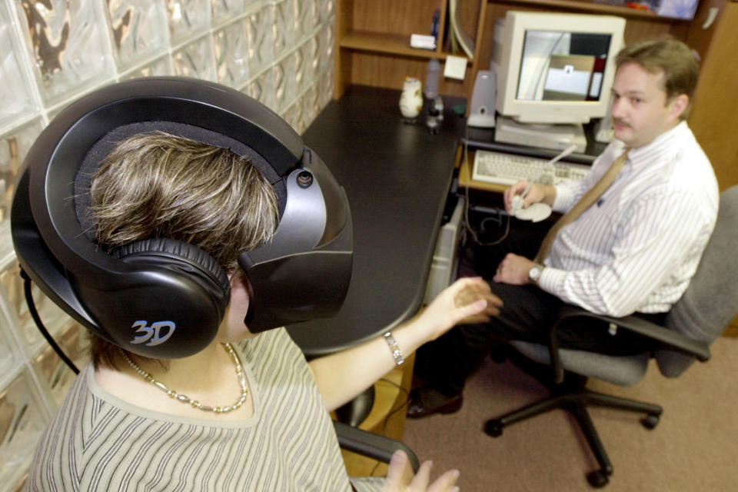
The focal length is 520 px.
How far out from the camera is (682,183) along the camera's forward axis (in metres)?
1.36

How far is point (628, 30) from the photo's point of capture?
2.24 m

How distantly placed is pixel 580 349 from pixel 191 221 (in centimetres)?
134

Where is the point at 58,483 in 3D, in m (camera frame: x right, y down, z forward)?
(-0.31, 0.24, 0.52)

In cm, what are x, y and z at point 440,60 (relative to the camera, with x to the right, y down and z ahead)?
(32, -82, 229)

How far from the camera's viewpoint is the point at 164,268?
1.54 ft

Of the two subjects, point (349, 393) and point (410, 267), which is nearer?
point (349, 393)

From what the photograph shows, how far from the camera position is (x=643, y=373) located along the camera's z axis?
1.49m

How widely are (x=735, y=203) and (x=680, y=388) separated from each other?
99cm

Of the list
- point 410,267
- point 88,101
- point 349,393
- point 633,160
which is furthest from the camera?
point 633,160

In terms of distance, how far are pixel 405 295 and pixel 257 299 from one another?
644 mm

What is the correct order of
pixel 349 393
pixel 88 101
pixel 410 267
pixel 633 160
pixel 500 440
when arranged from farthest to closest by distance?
pixel 500 440, pixel 633 160, pixel 410 267, pixel 349 393, pixel 88 101

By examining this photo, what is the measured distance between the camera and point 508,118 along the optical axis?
2.14 metres

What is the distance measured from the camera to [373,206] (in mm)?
1504

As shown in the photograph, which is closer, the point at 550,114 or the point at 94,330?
the point at 94,330

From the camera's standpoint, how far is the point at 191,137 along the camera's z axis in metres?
0.51

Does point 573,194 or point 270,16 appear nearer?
point 270,16

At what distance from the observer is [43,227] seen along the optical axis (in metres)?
0.45

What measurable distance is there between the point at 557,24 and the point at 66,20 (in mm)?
1656

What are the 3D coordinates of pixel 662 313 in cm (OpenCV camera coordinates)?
(86, 20, 153)

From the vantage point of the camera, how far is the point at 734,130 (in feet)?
6.20

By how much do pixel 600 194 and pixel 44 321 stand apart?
153cm

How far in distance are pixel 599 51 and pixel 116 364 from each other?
1962 millimetres
